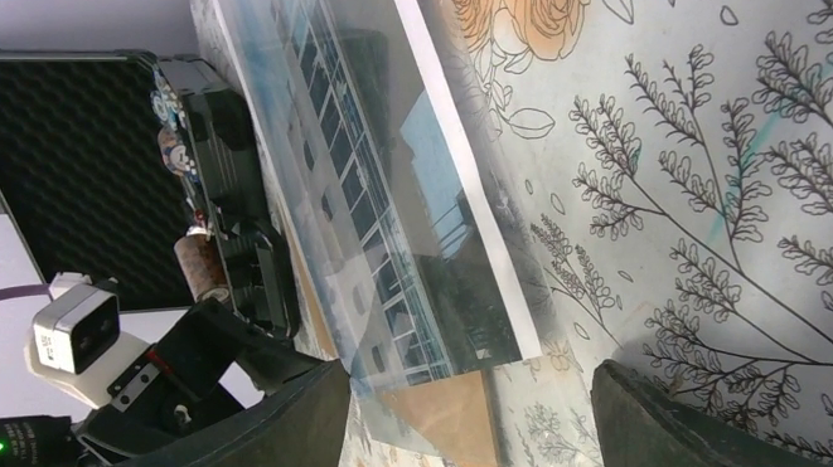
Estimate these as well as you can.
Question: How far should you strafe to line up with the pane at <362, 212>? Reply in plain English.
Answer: My estimate is 5.5 cm left.

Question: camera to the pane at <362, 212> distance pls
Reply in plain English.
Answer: It's 27.6 cm away.

